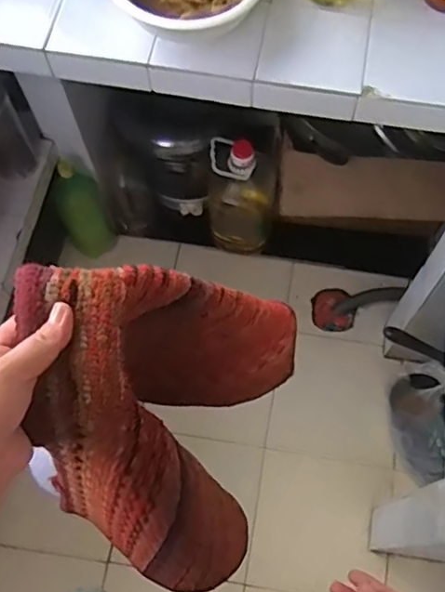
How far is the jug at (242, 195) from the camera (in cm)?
134.2
